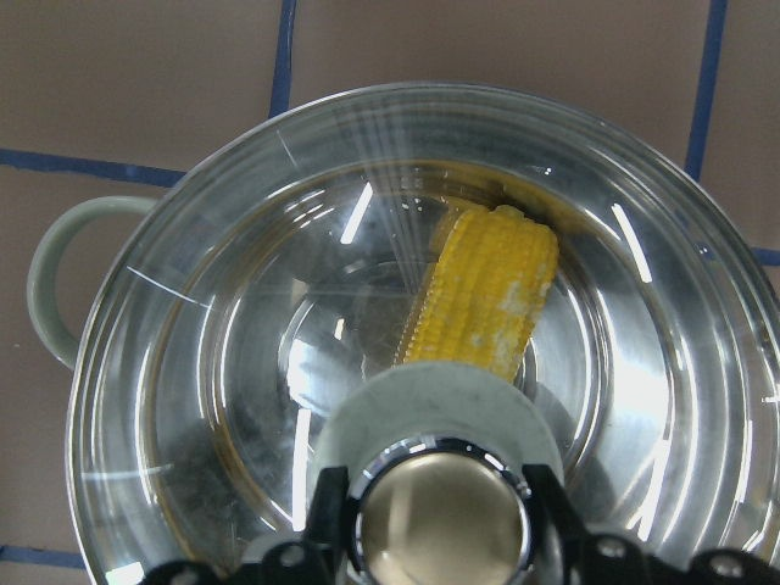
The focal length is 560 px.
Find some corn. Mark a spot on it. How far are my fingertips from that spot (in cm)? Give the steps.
Where the fingertips would meet: pixel (435, 500), depth ~ 16.0 cm
Corn: pixel (488, 293), depth ~ 24.1 cm
Forward = object depth - fingertip depth = 24.1 - 16.0 = 8.1 cm
Right of the fingertips ~ 2.8 cm
Down from the fingertips ~ -5.8 cm
Straight-line distance = sqrt(forward**2 + right**2 + down**2) = sqrt(8.1**2 + 2.8**2 + (-5.8)**2) = 10.3 cm
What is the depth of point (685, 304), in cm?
21.2
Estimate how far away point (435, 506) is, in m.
0.14
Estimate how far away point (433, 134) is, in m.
0.20
